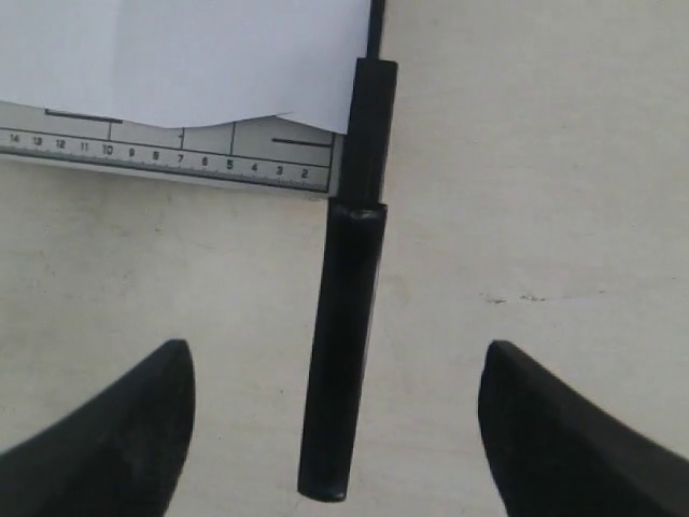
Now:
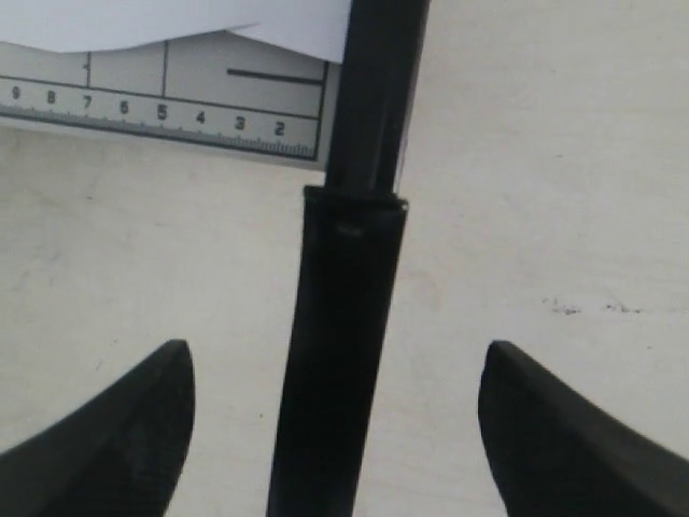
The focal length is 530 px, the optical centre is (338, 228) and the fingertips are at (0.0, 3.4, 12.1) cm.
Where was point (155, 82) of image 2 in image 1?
[226, 146]
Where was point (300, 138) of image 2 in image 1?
[318, 179]
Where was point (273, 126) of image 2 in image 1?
[301, 172]
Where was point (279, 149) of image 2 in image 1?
[304, 186]
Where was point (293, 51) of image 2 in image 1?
[314, 127]
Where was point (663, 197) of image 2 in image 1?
[552, 220]
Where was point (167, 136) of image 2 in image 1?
[232, 179]
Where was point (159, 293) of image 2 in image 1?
[205, 300]
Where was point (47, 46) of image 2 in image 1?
[157, 124]
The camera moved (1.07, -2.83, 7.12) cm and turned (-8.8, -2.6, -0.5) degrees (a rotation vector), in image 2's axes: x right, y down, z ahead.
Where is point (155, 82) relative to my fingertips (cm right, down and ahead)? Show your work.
Match in image 1: (226, 146)
Lens distortion: small
Corrected for the turn = (226, 146) rotated by (8.8, 2.6, 0.5) degrees = (248, 60)
Shift in x = 248 - 155 = 93 px
Pixels from centre = 248 - 338 = -90 px
Depth = (focal length * move right - pixels from centre * move ahead) / shift = (530 * 1.07 - (-90) * 7.12) / 93 = (567.1 - (-640.8)) / 93 = 1207.9 / 93 = 13.0 cm
Right of the camera = (x - centre x) * depth / focal length = (155 - 338) * 13.0 / 530 = -4.5 cm
Down from the camera = (y - centre y) * depth / focal length = (82 - 228) * 13.0 / 530 = -3.6 cm
Offset = (right, down, depth) - fingertips = (-4.5, -3.6, 13.0) - (0.0, 3.4, 12.1) = (-4.5, -7.0, 0.9) cm
Would closing now pinch that exact spot? no
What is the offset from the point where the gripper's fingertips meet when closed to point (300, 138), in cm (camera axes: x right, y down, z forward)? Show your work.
Match in image 1: (318, 179)
Lens distortion: small
Corrected for the turn = (318, 179) rotated by (8.8, 2.6, 0.5) degrees = (343, 95)
Shift in x = 343 - 300 = 43 px
Pixels from centre = 343 - 338 = 5 px
Depth = (focal length * move right - pixels from centre * move ahead) / shift = (530 * 1.07 - 5 * 7.12) / 43 = (567.1 - 35.6) / 43 = 531.5 / 43 = 12.4 cm
Right of the camera = (x - centre x) * depth / focal length = (300 - 338) * 12.4 / 530 = -0.9 cm
Down from the camera = (y - centre y) * depth / focal length = (138 - 228) * 12.4 / 530 = -2.1 cm
Offset = (right, down, depth) - fingertips = (-0.9, -2.1, 12.4) - (0.0, 3.4, 12.1) = (-0.9, -5.5, 0.3) cm
Would closing now pinch that exact spot? no
